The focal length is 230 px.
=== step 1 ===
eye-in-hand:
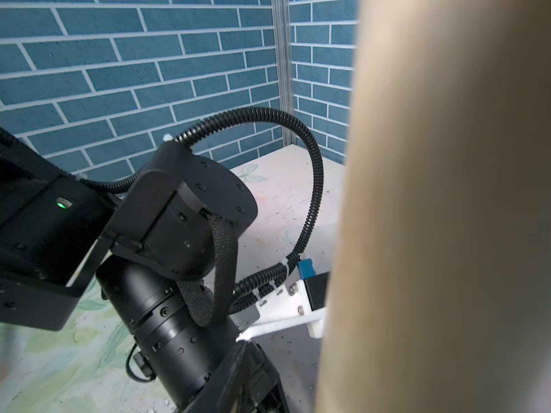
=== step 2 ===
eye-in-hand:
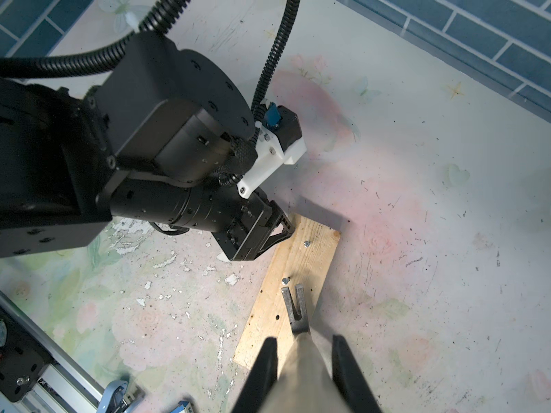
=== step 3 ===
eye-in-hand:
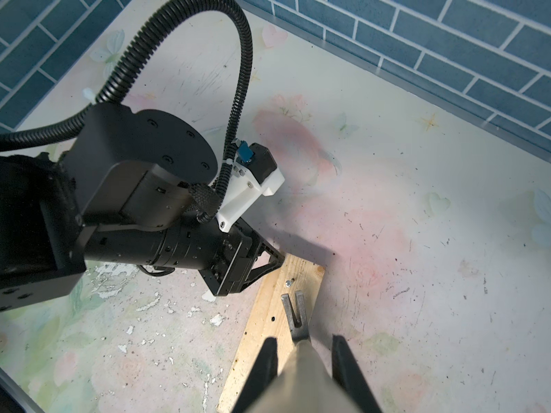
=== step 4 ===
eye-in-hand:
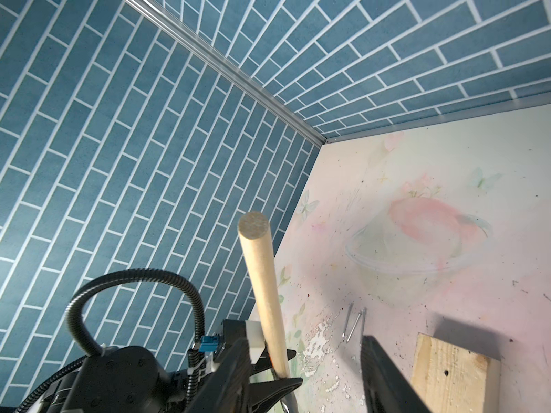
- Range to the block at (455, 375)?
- Close to 24.2 centimetres.
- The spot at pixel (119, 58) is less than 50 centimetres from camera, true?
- Nope
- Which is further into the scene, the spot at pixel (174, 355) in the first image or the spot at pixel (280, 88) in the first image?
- I think the spot at pixel (280, 88) in the first image.
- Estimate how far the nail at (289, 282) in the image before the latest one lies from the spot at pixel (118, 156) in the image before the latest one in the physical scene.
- approx 20.1 centimetres
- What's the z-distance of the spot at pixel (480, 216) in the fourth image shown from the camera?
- 31.4 centimetres or so.
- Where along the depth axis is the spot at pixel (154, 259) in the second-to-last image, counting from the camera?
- Around 19.8 centimetres.
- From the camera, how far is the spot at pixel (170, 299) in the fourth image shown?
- Looks like 74.0 centimetres.
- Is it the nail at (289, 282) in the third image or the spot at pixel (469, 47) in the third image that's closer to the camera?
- The nail at (289, 282) in the third image sits closer.
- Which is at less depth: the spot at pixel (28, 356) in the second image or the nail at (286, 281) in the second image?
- The nail at (286, 281) in the second image is the nearer one.
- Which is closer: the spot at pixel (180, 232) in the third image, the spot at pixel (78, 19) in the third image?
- The spot at pixel (180, 232) in the third image is the nearer one.
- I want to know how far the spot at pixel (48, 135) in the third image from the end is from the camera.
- About 13.3 centimetres.
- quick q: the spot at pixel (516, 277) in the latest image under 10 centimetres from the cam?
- Nope
